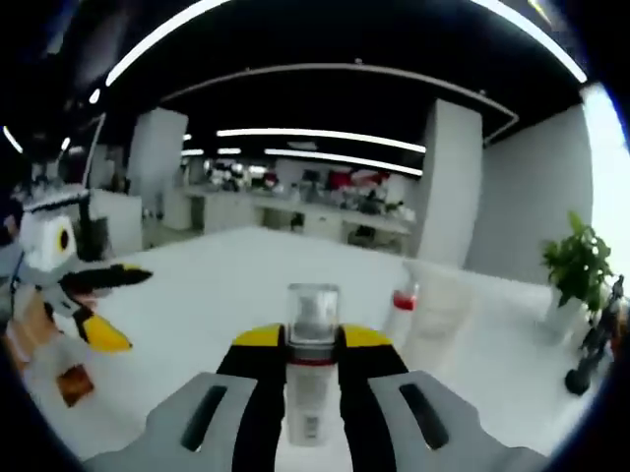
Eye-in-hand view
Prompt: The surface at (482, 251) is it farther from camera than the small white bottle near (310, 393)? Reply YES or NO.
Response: YES.

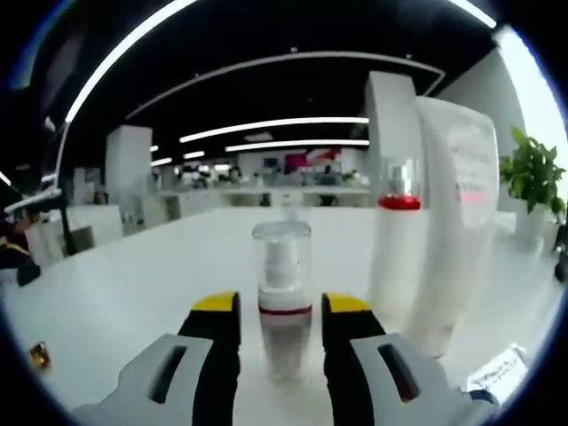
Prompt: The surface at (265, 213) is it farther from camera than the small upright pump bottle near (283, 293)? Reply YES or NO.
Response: YES.

